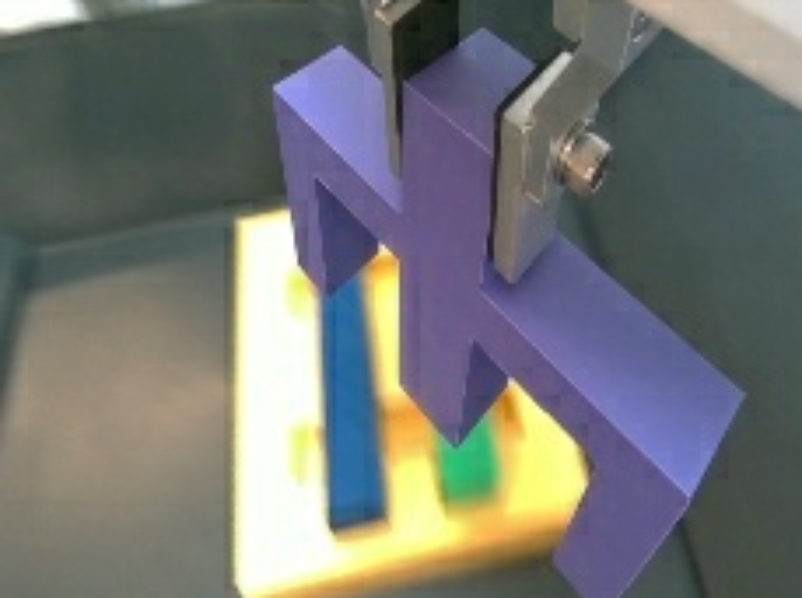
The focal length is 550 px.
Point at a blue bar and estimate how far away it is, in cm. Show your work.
Position in the image: (351, 407)
Edges: (327, 406), (373, 404)
Span in the image = √((373 - 327)² + (406 - 404)²) = 46 px
True span ≈ 3.0 cm
Distance from the camera = focal length × true span / span in the image = 550 × 3.0 / 46 = 35.9 cm
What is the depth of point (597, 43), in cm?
10.3
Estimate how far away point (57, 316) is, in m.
0.491
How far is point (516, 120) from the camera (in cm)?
10.8
